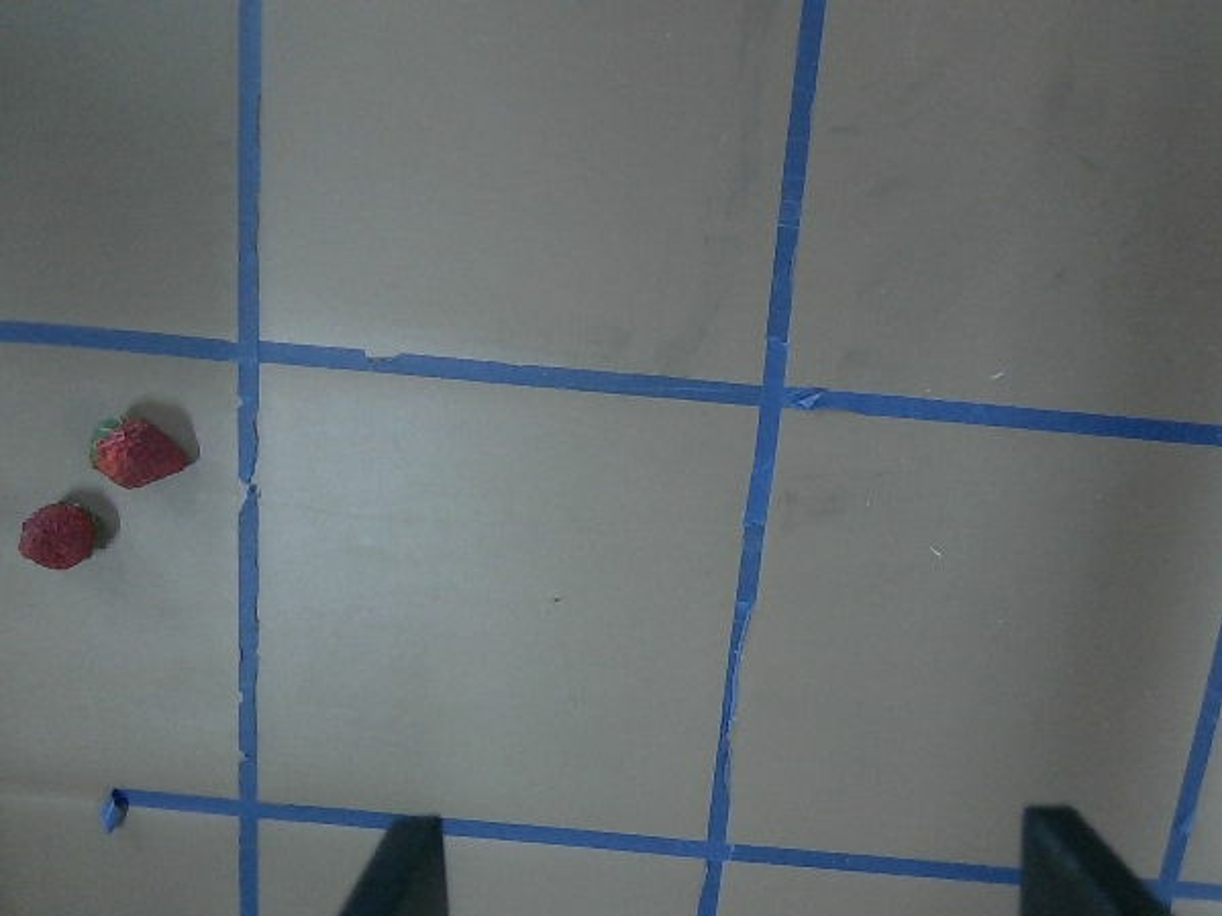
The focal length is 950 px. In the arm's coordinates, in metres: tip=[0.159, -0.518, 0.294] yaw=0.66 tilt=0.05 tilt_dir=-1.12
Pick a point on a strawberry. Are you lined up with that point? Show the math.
Strawberry: at (133, 453)
Going straight down, the gripper lands at: (693, 518)
Gap right in the picture ≈ -0.249 m
Gap up in the picture ≈ 0.040 m
Picture right, in the arm's axes = (cos(yaw), sin(yaw)) = (cos(0.66), sin(0.66)) = (0.790, 0.613)
Picture up, in the arm's axes = (-sin(yaw), cos(yaw)) = (-0.613, 0.790)
Move = gap right × picture right + gap up × picture up = -0.249 × (0.790, 0.613) + 0.040 × (-0.613, 0.790) = (-0.221, -0.121) m
New position = tip + move = (0.159, -0.518) + (-0.221, -0.121) = (-0.062, -0.639) m
Length of the move = √((-0.221)² + (-0.121)²) = 0.252 m
Lined up (within 0.02 m)? 0.252 ≥ 0.02, so no
